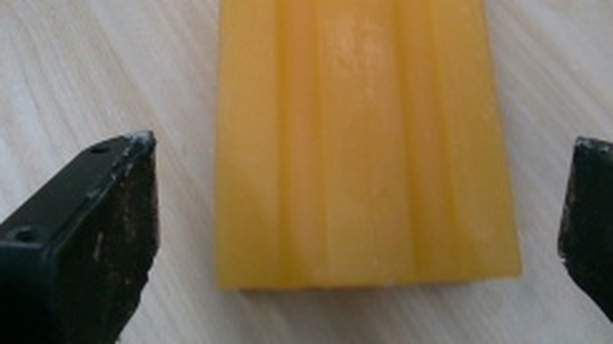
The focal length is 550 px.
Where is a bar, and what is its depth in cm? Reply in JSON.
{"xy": [352, 86], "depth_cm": 13.9}
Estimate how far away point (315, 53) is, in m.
0.14
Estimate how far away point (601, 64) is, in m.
0.18
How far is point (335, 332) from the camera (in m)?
0.15
